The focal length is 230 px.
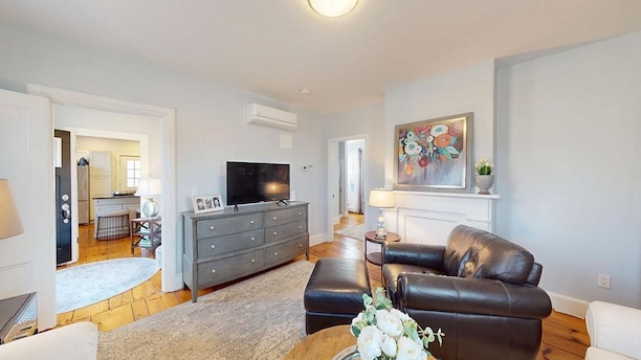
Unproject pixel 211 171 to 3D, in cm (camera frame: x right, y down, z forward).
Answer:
(-144, -12, 303)

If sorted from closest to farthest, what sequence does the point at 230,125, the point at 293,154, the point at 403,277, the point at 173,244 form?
the point at 403,277
the point at 173,244
the point at 230,125
the point at 293,154

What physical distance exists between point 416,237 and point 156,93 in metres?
3.53

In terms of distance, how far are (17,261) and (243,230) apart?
1.74m

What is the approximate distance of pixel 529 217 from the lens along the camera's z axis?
2.44 meters

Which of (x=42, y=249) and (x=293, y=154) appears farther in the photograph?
(x=293, y=154)

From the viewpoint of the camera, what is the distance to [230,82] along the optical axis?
3003 mm

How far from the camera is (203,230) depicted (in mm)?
2478

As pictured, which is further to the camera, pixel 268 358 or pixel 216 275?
pixel 216 275

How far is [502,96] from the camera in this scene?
2.55m

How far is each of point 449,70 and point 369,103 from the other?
1.42m

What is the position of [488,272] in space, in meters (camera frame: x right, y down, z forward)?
(1.14, 0.63, 1.56)

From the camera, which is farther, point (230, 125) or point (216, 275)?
point (230, 125)

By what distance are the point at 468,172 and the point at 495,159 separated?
1.20ft

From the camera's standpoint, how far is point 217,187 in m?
3.10

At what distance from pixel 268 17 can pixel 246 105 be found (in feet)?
5.74

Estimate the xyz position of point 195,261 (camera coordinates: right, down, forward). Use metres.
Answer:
(-1.31, 0.85, 2.42)

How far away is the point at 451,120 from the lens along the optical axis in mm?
2636

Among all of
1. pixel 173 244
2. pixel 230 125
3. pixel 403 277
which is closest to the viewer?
pixel 403 277

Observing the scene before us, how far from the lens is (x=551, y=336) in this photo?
1.92 metres

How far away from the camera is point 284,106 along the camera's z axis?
3.86m

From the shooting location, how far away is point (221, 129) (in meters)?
3.11

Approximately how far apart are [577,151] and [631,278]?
117 cm
